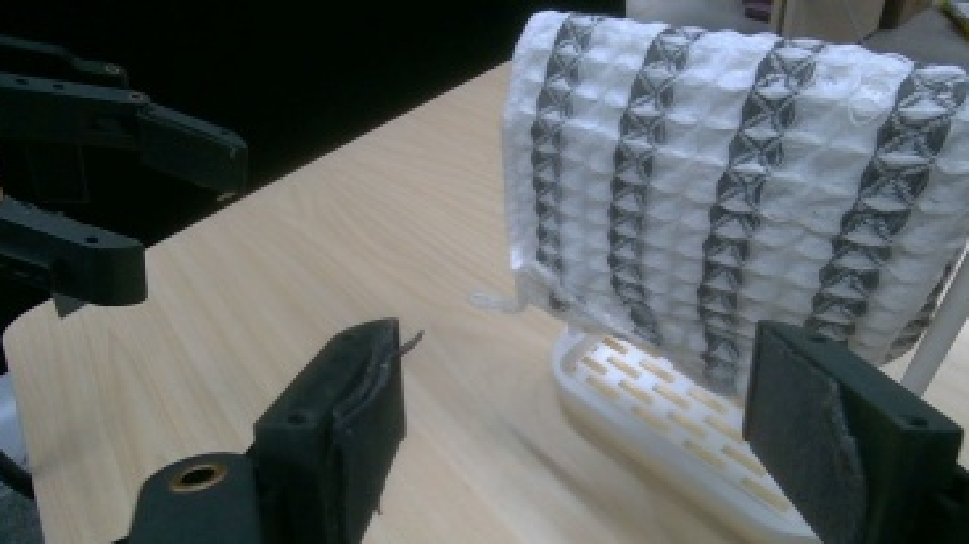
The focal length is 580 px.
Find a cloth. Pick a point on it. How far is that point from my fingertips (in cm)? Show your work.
Where the fingertips would meet: at (567, 350), depth: about 11.2 cm
Cloth: at (753, 175), depth: about 15.5 cm
Ahead = object depth - fingertip depth = 15.5 - 11.2 = 4.3 cm
Right of the fingertips: about 5.4 cm
Down from the fingertips: about -4.5 cm
Straight-line distance = sqrt(ahead^2 + right^2 + down^2) = sqrt(4.3^2 + 5.4^2 + (-4.5)^2) = 8.2 cm
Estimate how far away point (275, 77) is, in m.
1.005
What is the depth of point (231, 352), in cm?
39.3
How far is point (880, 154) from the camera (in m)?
0.134
